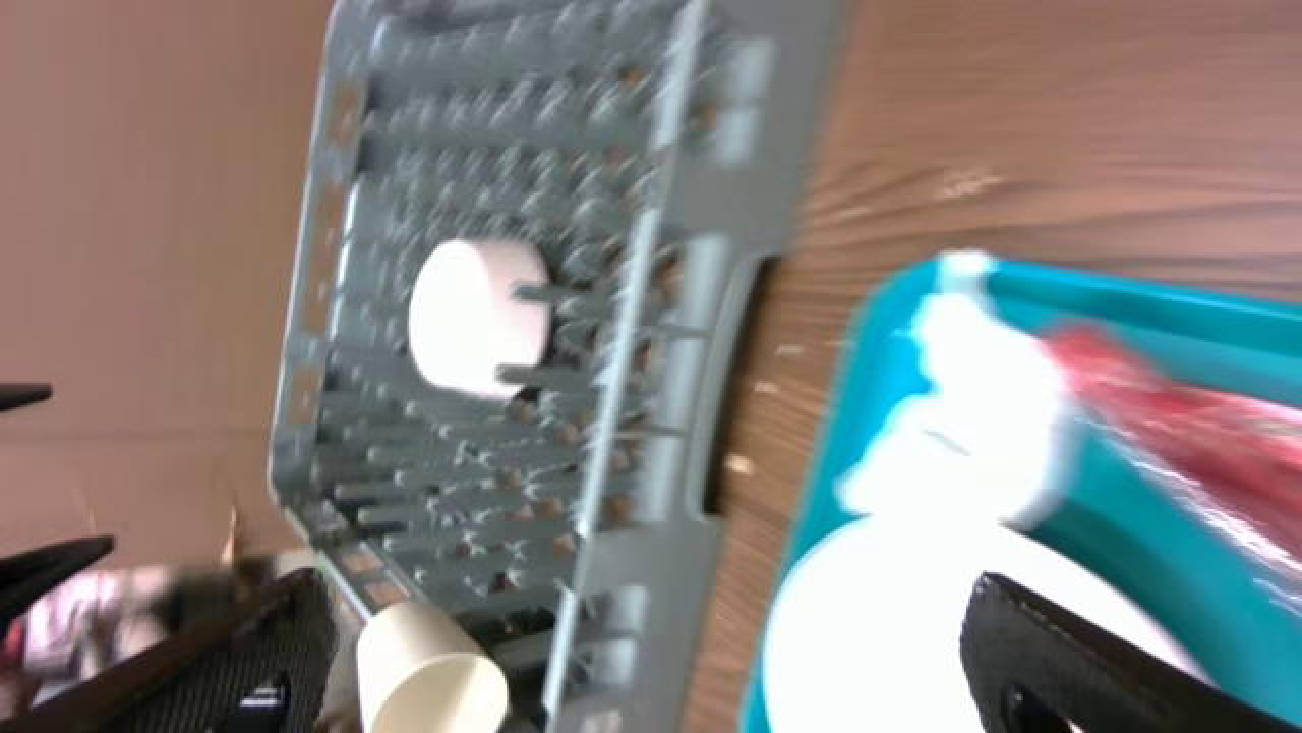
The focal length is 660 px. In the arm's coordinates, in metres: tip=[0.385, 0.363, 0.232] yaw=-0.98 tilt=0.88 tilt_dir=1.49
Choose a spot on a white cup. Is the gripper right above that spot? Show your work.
White cup: at (432, 683)
Spot straight below the gripper: (1037, 483)
Offset right in the picture ≈ -0.279 m
Offset up in the picture ≈ -0.125 m
Picture right, in the arm's axes = (cos(yaw), sin(yaw)) = (cos(-0.98), sin(-0.98)) = (0.557, -0.830)
Picture up, in the arm's axes = (-sin(yaw), cos(yaw)) = (0.830, 0.557)
Move = offset right × picture right + offset up × picture up = -0.279 × (0.557, -0.830) + (-0.125) × (0.830, 0.557) = (-0.259, 0.162) m
Goal = tip + move = (0.385, 0.363) + (-0.259, 0.162) = (0.126, 0.525) m
Distance to move = √((-0.259)² + 0.162²) = 0.305 m
Lined up (within 0.02 m)? 0.305 ≥ 0.02, so no
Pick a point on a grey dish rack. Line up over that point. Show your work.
Grey dish rack: at (590, 129)
Spot straight below the gripper: (1037, 483)
Offset right in the picture ≈ -0.281 m
Offset up in the picture ≈ 0.229 m
Picture right, in the arm's axes = (cos(yaw), sin(yaw)) = (cos(-0.98), sin(-0.98)) = (0.557, -0.830)
Picture up, in the arm's axes = (-sin(yaw), cos(yaw)) = (0.830, 0.557)
Move = offset right × picture right + offset up × picture up = -0.281 × (0.557, -0.830) + 0.229 × (0.830, 0.557) = (0.034, 0.361) m
Goal = tip + move = (0.385, 0.363) + (0.034, 0.361) = (0.419, 0.724) m
Distance to move = √(0.034² + 0.361²) = 0.363 m
Already lined up (within 0.02 m)? 0.363 ≥ 0.02, so no
